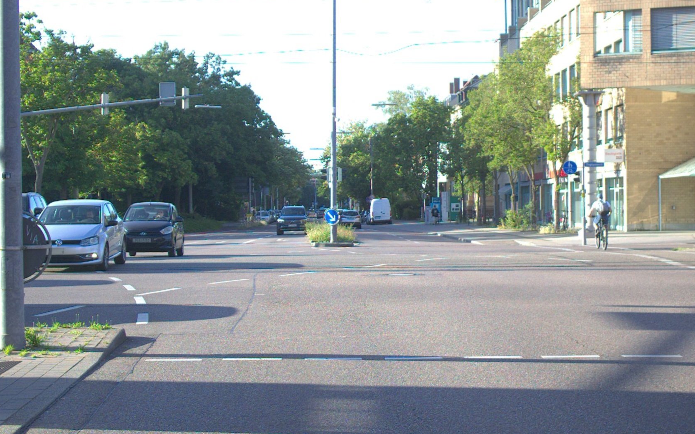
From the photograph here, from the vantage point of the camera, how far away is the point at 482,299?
1903cm

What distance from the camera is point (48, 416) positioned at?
31.3 ft

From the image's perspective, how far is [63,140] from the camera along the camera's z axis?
78794 millimetres

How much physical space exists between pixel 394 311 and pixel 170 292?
16.8ft

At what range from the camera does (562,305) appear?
59.3 ft

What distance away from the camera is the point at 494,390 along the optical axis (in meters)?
10.8

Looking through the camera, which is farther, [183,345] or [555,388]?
[183,345]

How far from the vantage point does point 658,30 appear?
6477cm

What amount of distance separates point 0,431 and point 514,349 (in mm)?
5807

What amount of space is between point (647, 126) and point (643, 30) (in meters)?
10.9

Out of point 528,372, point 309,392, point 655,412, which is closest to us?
point 655,412

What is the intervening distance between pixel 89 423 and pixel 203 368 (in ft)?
9.30

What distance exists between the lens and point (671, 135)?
7534 cm

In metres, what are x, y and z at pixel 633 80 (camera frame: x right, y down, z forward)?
(13.08, -6.21, 65.16)

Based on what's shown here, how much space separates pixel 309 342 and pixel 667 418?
17.5ft

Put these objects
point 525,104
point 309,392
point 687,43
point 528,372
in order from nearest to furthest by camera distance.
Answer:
point 309,392 < point 528,372 < point 687,43 < point 525,104

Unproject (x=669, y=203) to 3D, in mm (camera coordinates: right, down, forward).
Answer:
(17081, -702, 75393)

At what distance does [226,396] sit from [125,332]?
4.00m

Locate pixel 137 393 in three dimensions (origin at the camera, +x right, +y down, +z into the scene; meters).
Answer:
(-1.57, 1.31, 10.70)

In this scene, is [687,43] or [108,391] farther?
[687,43]

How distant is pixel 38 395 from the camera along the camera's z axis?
10.5m

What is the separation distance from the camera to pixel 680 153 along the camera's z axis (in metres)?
75.3

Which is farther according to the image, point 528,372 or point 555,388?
point 528,372
